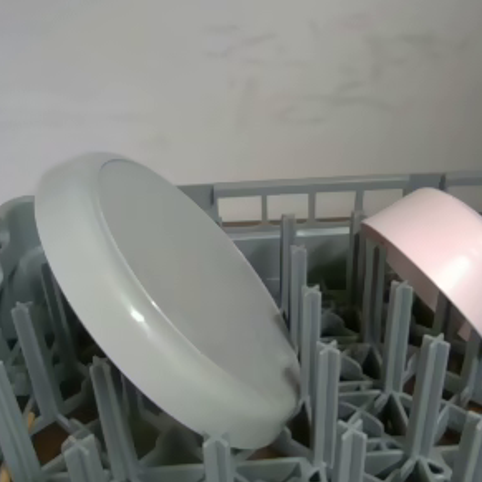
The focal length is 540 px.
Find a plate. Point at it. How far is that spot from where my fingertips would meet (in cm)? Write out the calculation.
Where the fingertips would meet: pixel (247, 477), depth ≈ 9.5 cm
Plate: pixel (171, 298), depth ≈ 23.8 cm
Ahead = object depth − fingertip depth = 23.8 − 9.5 = 14.3 cm
Right of the fingertips ≈ -3.4 cm
Down from the fingertips ≈ -2.7 cm
Straight-line distance = √(ahead² + right² + down²) = √(14.3² + (-3.4)² + (-2.7)²) = 14.9 cm
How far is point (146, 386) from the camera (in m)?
0.216
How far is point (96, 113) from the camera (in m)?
0.576
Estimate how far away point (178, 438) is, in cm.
31.9
